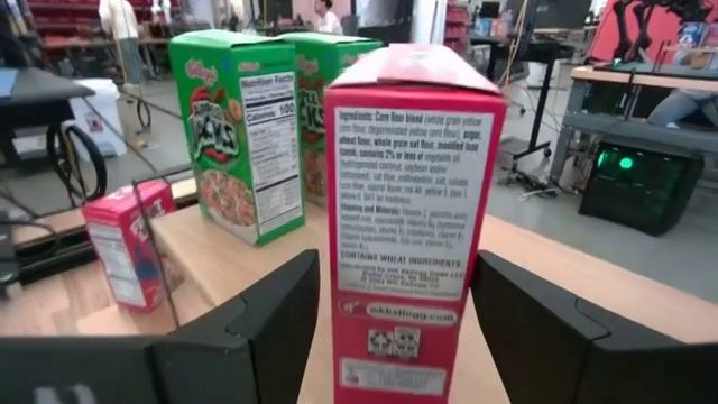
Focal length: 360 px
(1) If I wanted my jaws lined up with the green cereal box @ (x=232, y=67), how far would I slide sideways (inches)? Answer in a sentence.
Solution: The side-to-side move that centers the gripper on the green cereal box @ (x=232, y=67) is 3.1 in left.
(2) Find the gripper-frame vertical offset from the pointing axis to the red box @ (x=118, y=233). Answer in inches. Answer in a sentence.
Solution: The up/down offset of the red box @ (x=118, y=233) from the tool axis, in the tool frame, is 3.5 in down.
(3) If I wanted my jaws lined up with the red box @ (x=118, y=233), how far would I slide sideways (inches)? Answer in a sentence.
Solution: The side-to-side move that centers the gripper on the red box @ (x=118, y=233) is 9.6 in left.
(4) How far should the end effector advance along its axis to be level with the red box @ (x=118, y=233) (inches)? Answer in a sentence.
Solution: The axial distance from the jaws to the red box @ (x=118, y=233) is 8.3 in.
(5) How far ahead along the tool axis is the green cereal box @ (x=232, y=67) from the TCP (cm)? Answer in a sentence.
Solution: The fingertips would draw even with the green cereal box @ (x=232, y=67) after a forward move of 10.4 cm.
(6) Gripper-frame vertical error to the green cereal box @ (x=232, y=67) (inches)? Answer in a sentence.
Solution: The up/down move of the end effector in its own frame that lines it up with the green cereal box @ (x=232, y=67) is 2.2 in up.
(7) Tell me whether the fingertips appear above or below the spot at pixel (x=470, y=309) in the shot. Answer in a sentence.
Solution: The fingertips appear above the spot at pixel (x=470, y=309) in the shot.
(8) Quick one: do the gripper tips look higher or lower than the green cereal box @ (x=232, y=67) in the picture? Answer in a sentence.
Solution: The gripper tips are lower in the picture.
